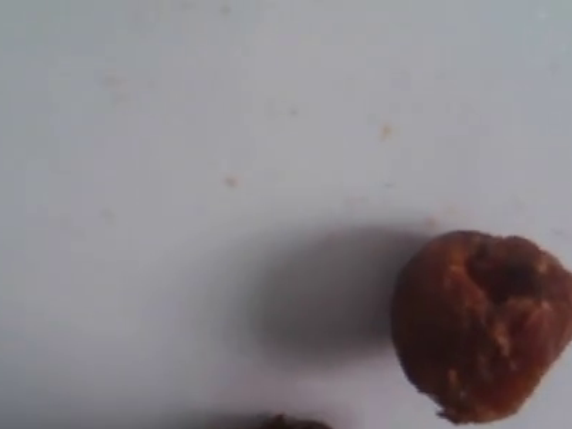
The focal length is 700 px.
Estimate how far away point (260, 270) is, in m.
0.11
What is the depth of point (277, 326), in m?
0.12
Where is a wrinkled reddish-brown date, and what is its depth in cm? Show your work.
Pixel: (486, 304)
Opposite edges: (423, 391), (532, 243)
Size in pixels = sqrt((532 - 423)^2 + (391 - 243)^2) = 184 px
Actual size: about 2.7 cm
Distance from the camera = focal length * actual size / size in pixels = 700 * 2.7 / 184 = 10.3 cm
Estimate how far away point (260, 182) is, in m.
0.10
